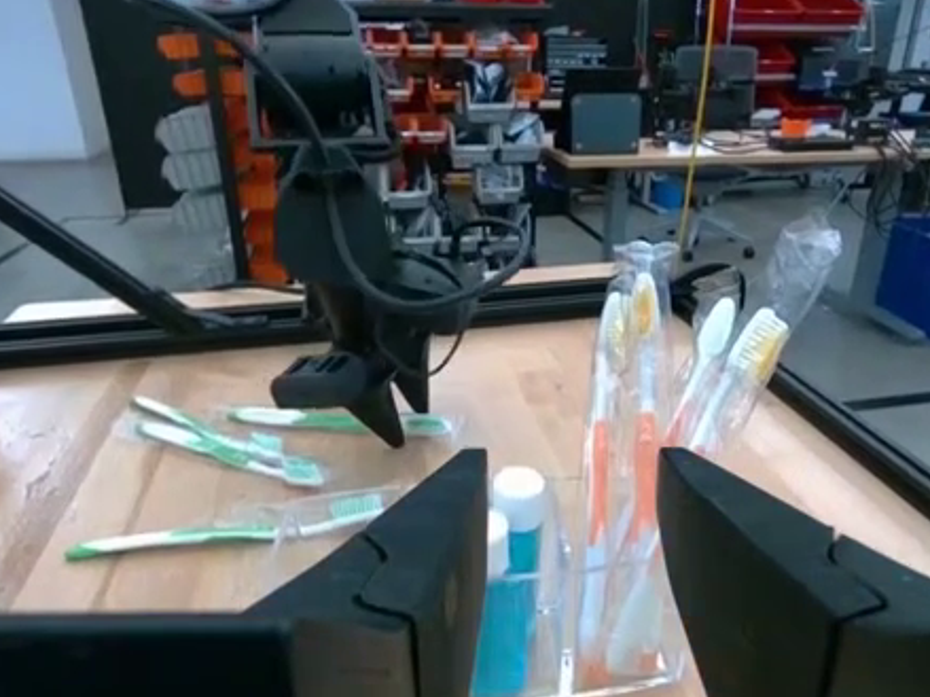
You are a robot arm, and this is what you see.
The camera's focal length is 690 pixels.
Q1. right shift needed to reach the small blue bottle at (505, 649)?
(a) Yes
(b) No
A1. b

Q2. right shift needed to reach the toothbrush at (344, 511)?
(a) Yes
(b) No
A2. b

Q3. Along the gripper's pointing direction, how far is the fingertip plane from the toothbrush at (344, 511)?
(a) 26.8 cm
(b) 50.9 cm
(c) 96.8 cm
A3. a

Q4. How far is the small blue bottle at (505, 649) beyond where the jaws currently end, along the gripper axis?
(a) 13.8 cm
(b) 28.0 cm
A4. a

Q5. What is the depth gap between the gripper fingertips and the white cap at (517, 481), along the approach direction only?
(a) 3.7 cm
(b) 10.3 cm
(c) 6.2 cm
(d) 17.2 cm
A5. d

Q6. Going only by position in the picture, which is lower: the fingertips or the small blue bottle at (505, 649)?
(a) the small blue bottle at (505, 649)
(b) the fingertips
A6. a

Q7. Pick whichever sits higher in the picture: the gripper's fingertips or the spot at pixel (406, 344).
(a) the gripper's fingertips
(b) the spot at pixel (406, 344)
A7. b

